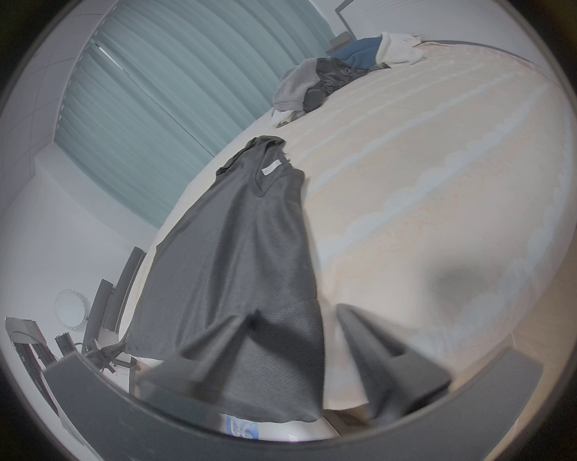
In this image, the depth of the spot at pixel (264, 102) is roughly 1183 millimeters.
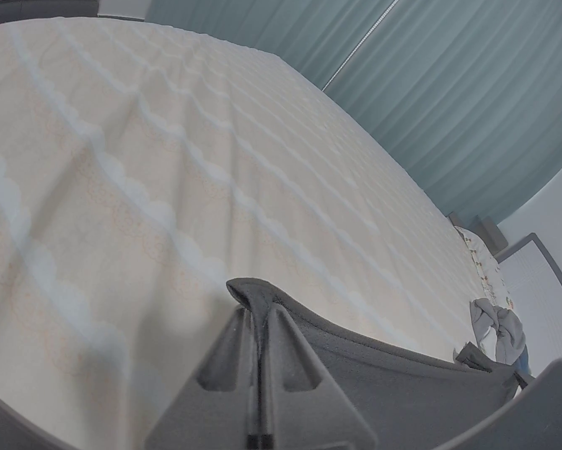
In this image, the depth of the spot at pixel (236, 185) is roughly 201 millimeters.
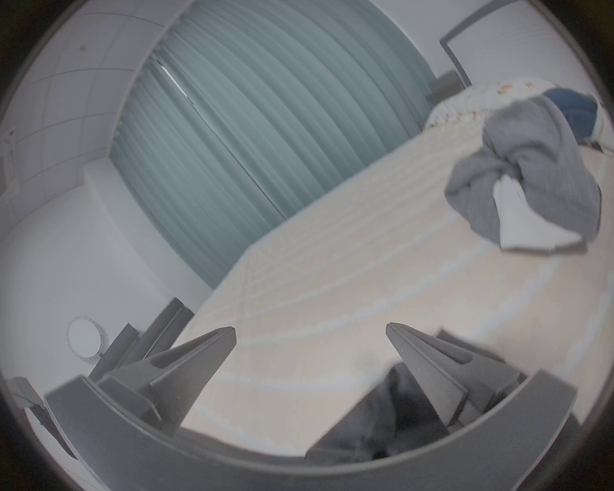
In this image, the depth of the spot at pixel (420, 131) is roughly 916 millimeters.
